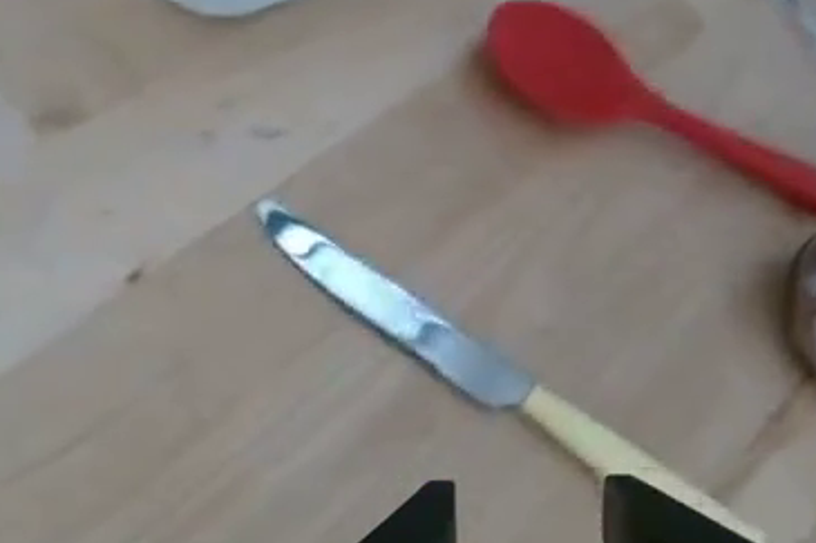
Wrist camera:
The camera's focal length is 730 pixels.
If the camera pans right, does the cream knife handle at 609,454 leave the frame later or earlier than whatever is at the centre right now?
later
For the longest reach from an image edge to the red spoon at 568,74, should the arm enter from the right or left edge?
left
